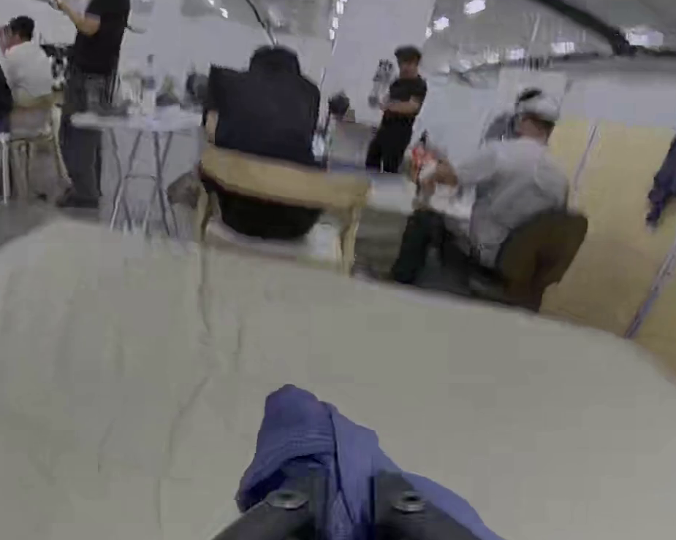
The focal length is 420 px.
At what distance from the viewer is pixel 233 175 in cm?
112.5

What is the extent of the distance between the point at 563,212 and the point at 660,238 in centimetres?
70.6

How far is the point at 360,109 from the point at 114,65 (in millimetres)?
4627

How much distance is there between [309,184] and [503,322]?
664mm

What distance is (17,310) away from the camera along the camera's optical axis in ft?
1.940

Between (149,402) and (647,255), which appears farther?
(647,255)

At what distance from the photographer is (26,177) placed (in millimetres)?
2465

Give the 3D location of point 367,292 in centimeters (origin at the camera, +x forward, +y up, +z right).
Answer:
(104.4, -5.6, 7.5)

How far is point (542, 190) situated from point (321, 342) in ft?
4.205

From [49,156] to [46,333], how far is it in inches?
124.76

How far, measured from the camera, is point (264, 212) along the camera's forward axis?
1.253 metres

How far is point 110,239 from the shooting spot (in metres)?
0.944

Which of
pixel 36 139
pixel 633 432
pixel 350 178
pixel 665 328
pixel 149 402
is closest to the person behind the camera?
pixel 149 402

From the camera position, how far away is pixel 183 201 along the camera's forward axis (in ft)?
6.304

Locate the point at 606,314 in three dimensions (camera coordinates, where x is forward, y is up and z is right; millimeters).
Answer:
(1857, -216, 1390)

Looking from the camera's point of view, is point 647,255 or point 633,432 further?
point 647,255

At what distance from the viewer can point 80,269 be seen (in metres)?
0.773

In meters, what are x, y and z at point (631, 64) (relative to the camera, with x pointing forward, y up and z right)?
(6.007, 4.024, 5.499)

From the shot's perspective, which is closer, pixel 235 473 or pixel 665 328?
pixel 235 473

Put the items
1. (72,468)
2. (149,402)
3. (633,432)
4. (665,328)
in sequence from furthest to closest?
(665,328) > (633,432) > (149,402) > (72,468)

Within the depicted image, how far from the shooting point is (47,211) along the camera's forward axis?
220.4 centimetres

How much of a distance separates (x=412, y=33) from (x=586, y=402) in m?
6.454

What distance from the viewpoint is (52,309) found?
0.628m
